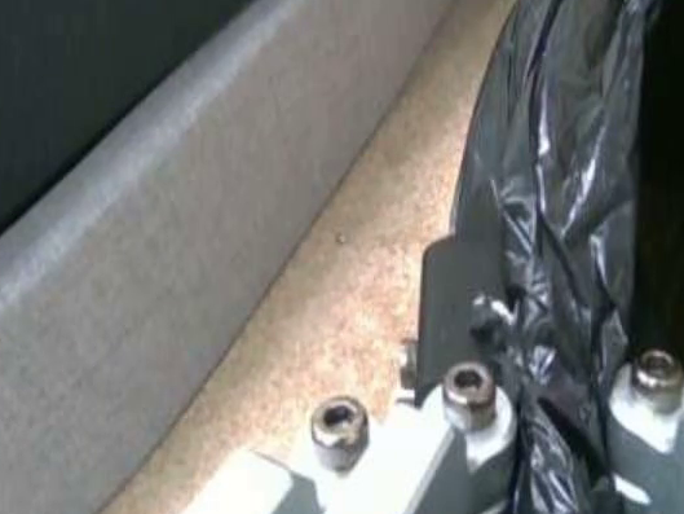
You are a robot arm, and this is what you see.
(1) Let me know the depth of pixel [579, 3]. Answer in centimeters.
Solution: 10.8cm
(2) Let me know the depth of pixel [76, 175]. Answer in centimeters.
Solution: 47.4cm
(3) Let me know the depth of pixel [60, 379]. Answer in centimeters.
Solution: 48.5cm
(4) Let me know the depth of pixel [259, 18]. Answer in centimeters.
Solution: 53.7cm
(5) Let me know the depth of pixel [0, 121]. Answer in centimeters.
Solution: 43.0cm
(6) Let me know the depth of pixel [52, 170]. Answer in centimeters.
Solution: 46.5cm
